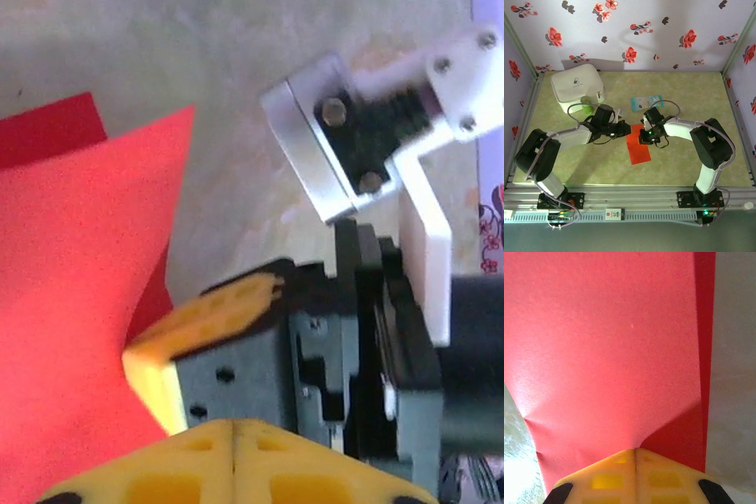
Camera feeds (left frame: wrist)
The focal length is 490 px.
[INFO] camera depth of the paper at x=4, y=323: 144 mm
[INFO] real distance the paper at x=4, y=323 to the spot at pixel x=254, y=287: 81 mm
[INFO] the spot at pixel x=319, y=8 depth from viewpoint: 288 mm
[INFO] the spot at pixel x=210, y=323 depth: 161 mm
